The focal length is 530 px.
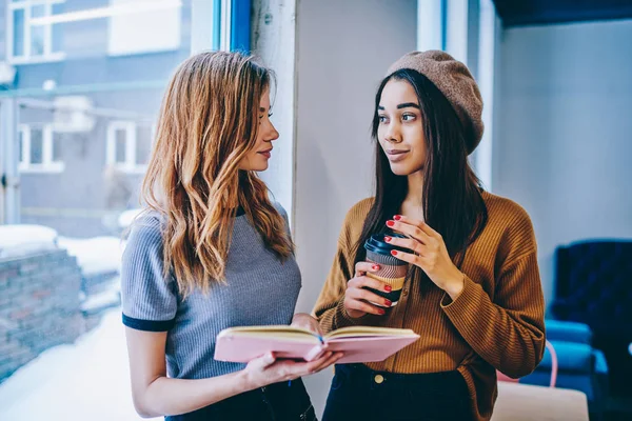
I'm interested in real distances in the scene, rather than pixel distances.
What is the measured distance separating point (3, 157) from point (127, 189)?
48 cm

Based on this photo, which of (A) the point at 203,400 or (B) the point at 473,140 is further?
(B) the point at 473,140

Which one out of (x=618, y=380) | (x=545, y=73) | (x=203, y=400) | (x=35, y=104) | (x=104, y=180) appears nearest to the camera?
(x=203, y=400)

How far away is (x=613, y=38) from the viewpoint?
446cm

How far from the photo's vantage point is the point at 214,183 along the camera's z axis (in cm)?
109

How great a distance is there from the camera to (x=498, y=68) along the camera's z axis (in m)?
4.51

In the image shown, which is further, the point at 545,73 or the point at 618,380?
the point at 545,73

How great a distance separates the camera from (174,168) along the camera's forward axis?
1084 millimetres

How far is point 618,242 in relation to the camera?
14.1 feet

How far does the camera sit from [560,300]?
4242mm

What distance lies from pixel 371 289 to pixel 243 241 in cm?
30

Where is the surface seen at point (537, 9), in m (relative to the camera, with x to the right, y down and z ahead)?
(1.79, -1.62, 4.29)

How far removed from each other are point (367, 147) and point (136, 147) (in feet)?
2.96

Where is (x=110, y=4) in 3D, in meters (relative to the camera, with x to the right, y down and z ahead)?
(-0.56, -0.56, 1.45)

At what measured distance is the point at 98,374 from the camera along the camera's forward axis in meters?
1.47

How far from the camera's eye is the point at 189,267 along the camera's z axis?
1010 millimetres

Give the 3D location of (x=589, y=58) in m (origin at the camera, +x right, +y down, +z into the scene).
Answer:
(2.32, -1.29, 4.53)

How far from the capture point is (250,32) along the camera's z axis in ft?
5.19

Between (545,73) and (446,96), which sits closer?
(446,96)

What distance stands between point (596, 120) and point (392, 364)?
4116 mm

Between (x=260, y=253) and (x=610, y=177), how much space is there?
422 centimetres

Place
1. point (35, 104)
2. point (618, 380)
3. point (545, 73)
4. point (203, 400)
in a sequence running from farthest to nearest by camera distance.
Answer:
point (545, 73) → point (618, 380) → point (35, 104) → point (203, 400)

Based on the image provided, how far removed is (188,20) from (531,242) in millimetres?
1167
